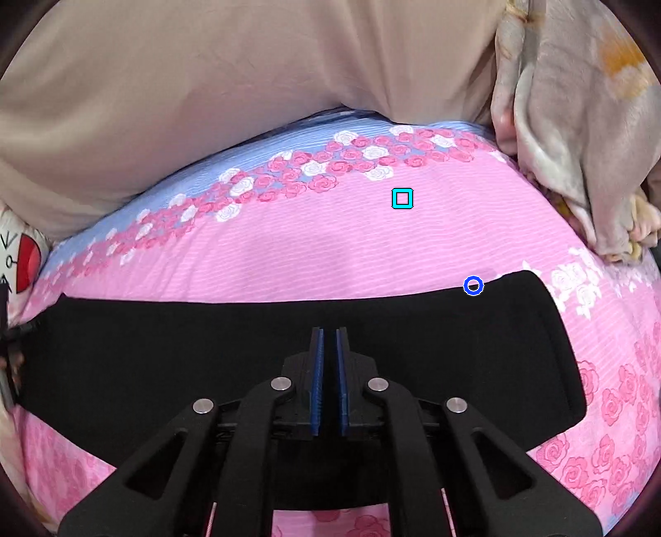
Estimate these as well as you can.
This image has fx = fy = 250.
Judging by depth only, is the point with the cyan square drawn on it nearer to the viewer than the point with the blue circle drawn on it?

no

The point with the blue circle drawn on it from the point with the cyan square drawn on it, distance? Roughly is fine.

~13 centimetres

